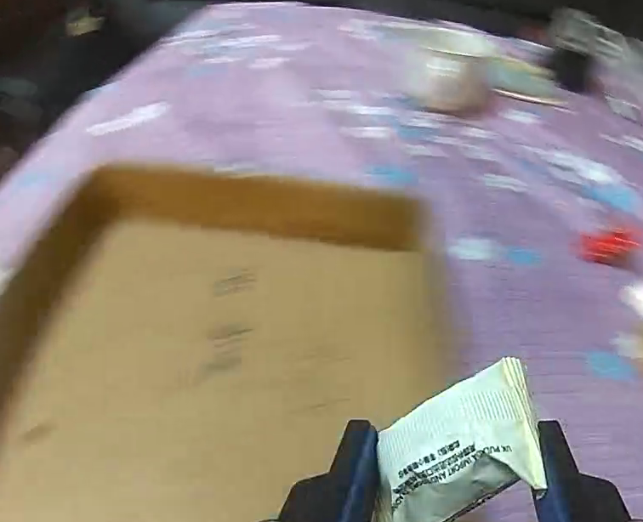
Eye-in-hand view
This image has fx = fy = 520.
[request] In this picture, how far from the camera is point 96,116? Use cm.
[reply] 41.3 cm
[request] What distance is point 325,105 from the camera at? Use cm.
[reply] 45.2 cm
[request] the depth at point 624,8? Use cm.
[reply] 131.5 cm
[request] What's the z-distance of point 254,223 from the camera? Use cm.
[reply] 31.1 cm
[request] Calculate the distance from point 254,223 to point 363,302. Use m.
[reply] 0.084 m
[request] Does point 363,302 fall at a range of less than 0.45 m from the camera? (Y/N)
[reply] Y
